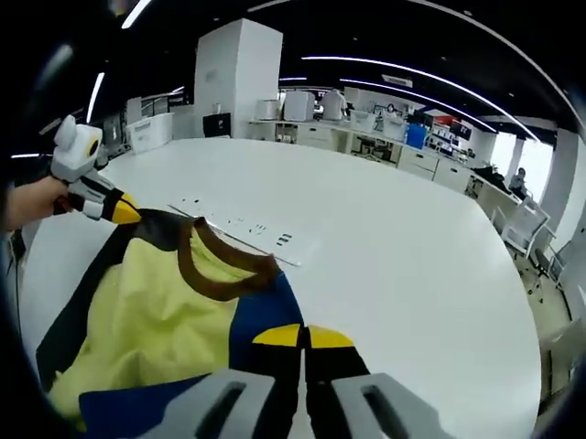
Which is nearest the camera out of the table seen at column 412, row 274 and the strip seen at column 242, row 229? The table.
Which is nearest the camera out of the spot at column 437, row 128 and the white pillar seen at column 233, row 79? The white pillar seen at column 233, row 79.
Which is nearest the camera out of the spot at column 297, row 262 and the garment seen at column 156, row 311? The garment seen at column 156, row 311.
Which is nearest the camera out of the spot at column 219, row 90 and the spot at column 280, row 229? The spot at column 280, row 229.
Which is nearest the camera out of the spot at column 209, row 147 and the spot at column 330, row 122? The spot at column 209, row 147.
